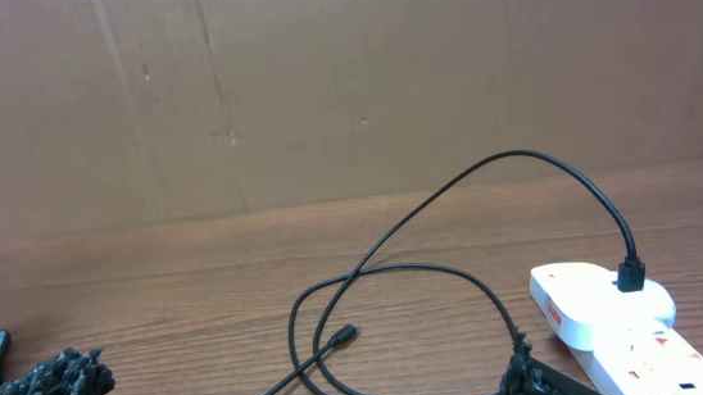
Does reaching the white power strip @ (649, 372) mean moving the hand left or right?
Right.

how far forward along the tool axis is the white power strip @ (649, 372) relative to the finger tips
123 mm.

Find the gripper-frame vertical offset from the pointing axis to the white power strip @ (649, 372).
Down: 120 mm.

